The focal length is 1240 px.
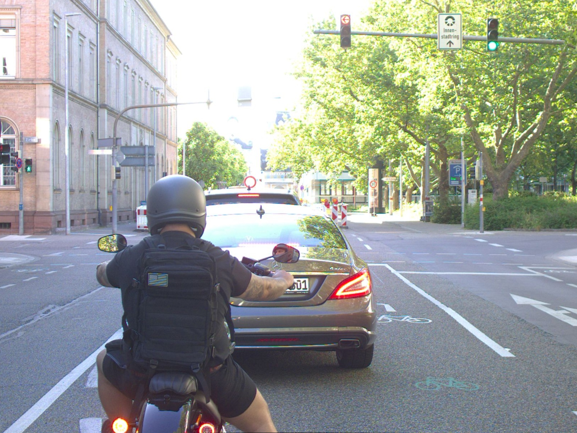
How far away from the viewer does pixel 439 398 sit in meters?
9.33

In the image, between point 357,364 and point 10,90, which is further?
point 10,90

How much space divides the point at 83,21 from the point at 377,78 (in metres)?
22.0

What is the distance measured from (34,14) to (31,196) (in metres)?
7.06

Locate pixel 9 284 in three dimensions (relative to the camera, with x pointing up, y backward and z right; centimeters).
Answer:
(-121, -2216, -500)

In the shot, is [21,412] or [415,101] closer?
[21,412]

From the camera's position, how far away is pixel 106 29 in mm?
59728

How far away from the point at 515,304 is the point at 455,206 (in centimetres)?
5372

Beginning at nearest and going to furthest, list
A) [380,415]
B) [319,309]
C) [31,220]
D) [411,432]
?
[411,432] → [380,415] → [319,309] → [31,220]

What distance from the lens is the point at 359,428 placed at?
26.8ft

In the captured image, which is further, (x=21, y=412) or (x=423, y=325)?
(x=423, y=325)

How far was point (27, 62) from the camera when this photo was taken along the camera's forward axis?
48.6 m

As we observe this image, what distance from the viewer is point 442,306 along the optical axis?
56.0 ft

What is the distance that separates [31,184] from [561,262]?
25.3 metres

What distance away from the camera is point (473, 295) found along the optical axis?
19296 mm

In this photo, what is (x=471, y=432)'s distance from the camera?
8.04 m

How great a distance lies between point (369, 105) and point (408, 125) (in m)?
2.66

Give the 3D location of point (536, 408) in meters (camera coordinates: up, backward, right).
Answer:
(-1.38, -8.93, 1.79)

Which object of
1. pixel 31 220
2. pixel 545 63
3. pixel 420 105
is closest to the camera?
pixel 31 220

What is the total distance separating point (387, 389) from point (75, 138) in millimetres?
43073

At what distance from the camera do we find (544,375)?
10574 millimetres

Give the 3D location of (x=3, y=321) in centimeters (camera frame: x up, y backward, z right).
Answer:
(-130, -1544, -356)

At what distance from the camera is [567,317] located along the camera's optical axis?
1595 cm
